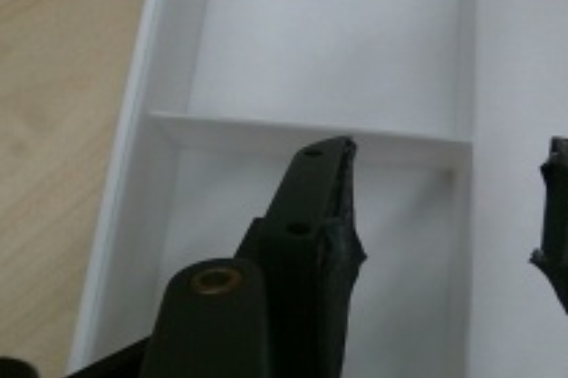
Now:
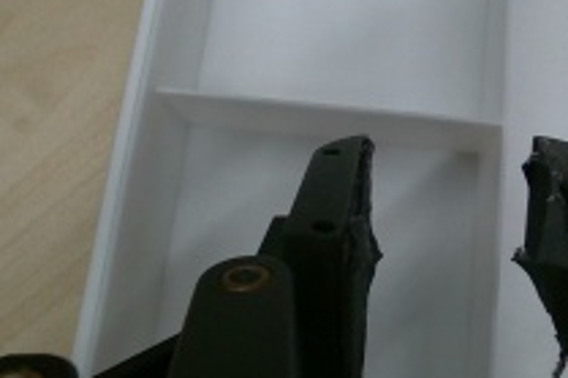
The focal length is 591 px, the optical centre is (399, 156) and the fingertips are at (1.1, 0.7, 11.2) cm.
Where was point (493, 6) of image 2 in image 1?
[463, 32]
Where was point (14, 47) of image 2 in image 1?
[12, 77]
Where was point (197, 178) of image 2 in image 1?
[186, 197]
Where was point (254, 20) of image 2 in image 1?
[241, 48]
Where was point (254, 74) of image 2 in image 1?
[241, 98]
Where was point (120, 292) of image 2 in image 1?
[114, 305]
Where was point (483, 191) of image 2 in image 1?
[457, 208]
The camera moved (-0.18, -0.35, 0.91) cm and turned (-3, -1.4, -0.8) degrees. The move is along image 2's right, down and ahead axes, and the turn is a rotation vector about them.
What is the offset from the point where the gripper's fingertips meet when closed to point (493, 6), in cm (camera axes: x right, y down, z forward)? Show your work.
In image 1: (463, 32)
Lens distortion: small
Corrected for the turn = (463, 32) rotated by (3, 1.4, 0.8) degrees = (481, 0)
Parallax in x = 481 - 493 = -12 px
Pixels from centre = 481 - 399 = 82 px
Depth = (focal length * move right - pixels from centre * move ahead) / parallax = (591 * (-0.18) - 82 * 0.91) / (-12) = (-106.38 - 74.62) / (-12) = -181 / (-12) = 15.1 cm
Right of the camera = (x - centre x) * depth / focal length = (493 - 399) * 15.1 / 591 = 2.4 cm
Down from the camera = (y - centre y) * depth / focal length = (6 - 156) * 15.1 / 591 = -3.8 cm
Offset = (right, down, depth) - fingertips = (2.4, -3.8, 15.1) - (1.1, 0.7, 11.2) = (1.3, -4.5, 3.9) cm
Would closing now pinch that exact spot? no
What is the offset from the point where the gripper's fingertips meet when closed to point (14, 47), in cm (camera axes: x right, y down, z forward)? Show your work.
In image 1: (12, 77)
Lens distortion: small
Corrected for the turn = (12, 77) rotated by (3, 1.4, 0.8) degrees = (30, 41)
Parallax in x = 30 - 14 = 16 px
Pixels from centre = 30 - 399 = -369 px
Depth = (focal length * move right - pixels from centre * move ahead) / parallax = (591 * (-0.18) - (-369) * 0.91) / 16 = (-106.38 - (-335.79)) / 16 = 229.41 / 16 = 14.3 cm
Right of the camera = (x - centre x) * depth / focal length = (14 - 399) * 14.3 / 591 = -9.3 cm
Down from the camera = (y - centre y) * depth / focal length = (47 - 156) * 14.3 / 591 = -2.6 cm
Offset = (right, down, depth) - fingertips = (-9.3, -2.6, 14.3) - (1.1, 0.7, 11.2) = (-10.4, -3.3, 3.1) cm
Would closing now pinch that exact spot? no
